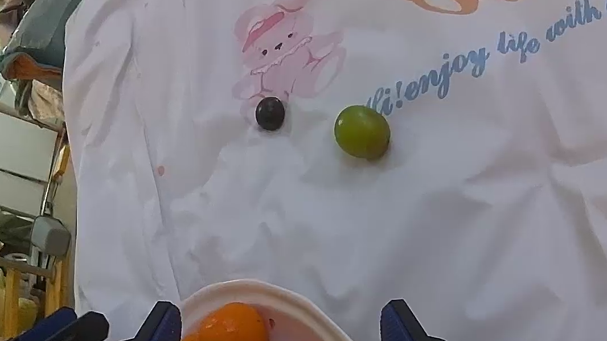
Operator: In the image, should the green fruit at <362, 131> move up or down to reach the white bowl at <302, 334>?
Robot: down
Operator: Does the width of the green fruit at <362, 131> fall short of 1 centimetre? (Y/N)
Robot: N
